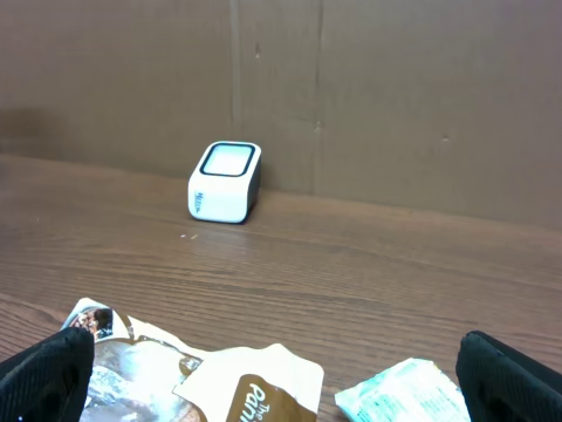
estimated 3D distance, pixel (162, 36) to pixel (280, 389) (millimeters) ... 594
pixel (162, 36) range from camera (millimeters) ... 639
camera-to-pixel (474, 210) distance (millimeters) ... 576
